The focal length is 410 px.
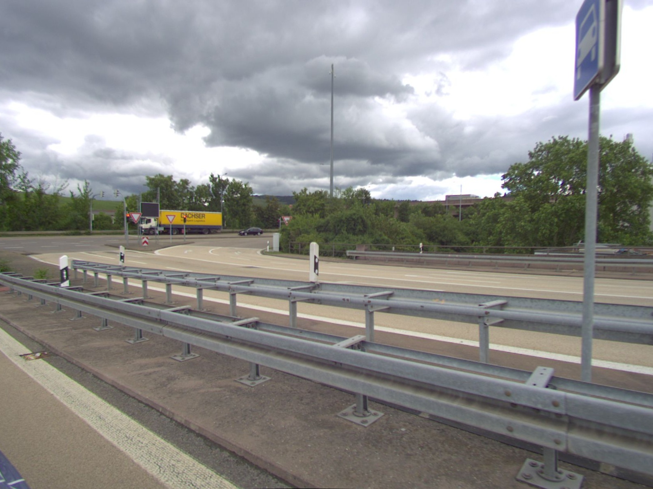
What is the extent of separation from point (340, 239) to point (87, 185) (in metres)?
51.1

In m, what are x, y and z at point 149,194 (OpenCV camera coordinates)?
(-31.28, -8.54, 70.14)

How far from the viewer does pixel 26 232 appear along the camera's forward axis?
56.4 metres

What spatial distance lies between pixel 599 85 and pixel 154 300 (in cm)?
810

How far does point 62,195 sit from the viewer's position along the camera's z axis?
202 feet

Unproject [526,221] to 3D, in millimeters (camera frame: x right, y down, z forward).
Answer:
(21873, -2482, 45850)

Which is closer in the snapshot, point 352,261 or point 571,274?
point 571,274

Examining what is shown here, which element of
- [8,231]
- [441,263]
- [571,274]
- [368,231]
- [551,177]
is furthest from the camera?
[8,231]

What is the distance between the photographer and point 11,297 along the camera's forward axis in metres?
10.3

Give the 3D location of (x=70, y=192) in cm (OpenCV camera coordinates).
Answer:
(-4000, -792, 6162)

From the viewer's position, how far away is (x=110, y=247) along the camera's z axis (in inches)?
1623

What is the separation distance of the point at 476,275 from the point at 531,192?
3805 centimetres

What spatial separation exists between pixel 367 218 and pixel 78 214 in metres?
50.5

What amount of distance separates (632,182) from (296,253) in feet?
116

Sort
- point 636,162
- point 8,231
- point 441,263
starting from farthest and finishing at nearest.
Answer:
point 8,231
point 636,162
point 441,263

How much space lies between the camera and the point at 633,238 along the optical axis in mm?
44529

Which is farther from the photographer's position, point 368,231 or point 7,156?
point 7,156

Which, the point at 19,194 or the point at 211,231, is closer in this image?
the point at 19,194

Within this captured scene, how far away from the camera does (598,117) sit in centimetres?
279

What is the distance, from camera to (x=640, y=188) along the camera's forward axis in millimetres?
43826

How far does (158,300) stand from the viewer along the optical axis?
8.59m

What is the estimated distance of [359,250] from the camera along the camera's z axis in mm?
27893

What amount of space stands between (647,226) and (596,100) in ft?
183
